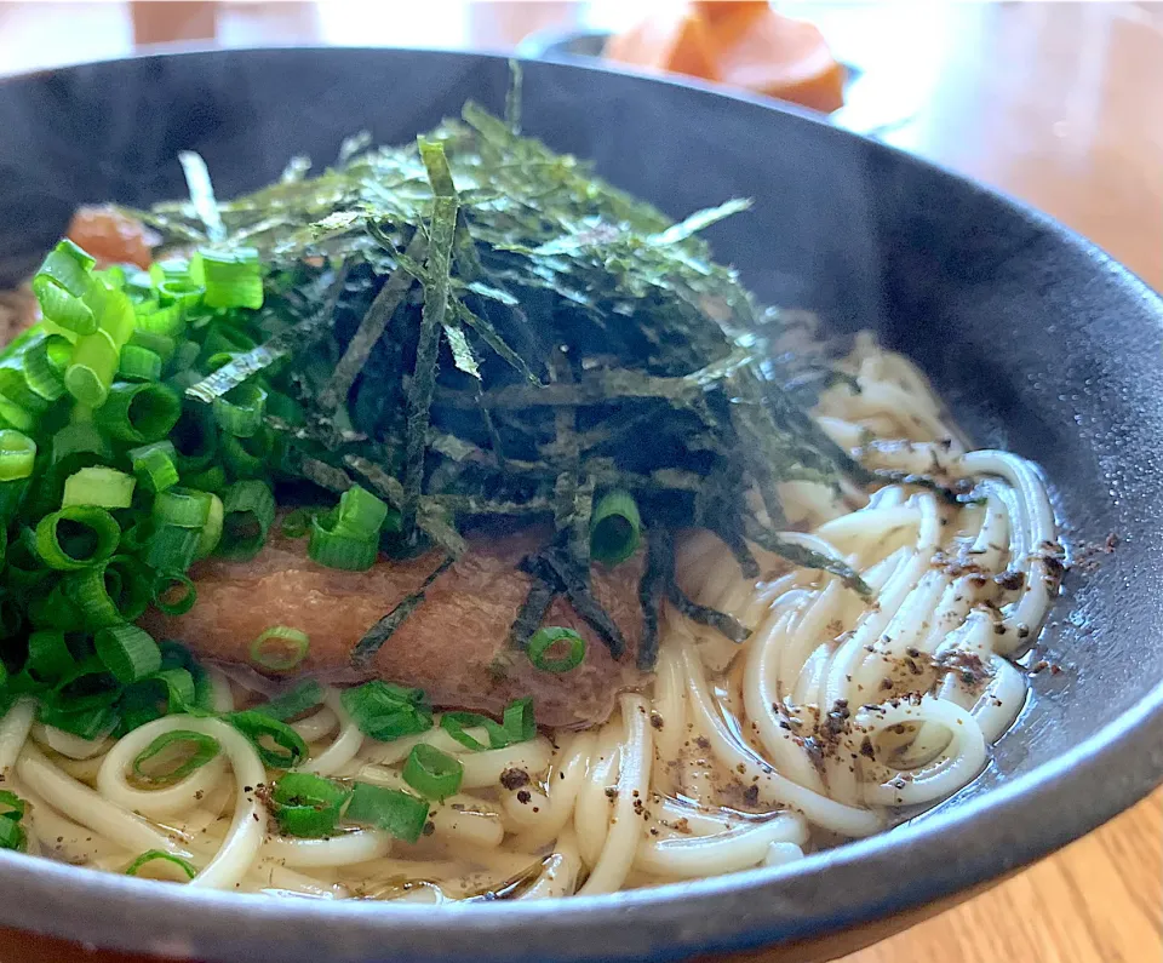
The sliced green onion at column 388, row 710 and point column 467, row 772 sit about 0.012 m from each other.
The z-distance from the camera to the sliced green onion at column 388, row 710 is 0.182 m.
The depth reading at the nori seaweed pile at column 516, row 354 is 0.190 m.
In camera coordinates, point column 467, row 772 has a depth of 0.181 m.
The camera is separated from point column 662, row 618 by 0.198 m.
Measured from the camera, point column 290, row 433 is 0.184 m away.
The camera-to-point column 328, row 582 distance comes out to 0.185 m.
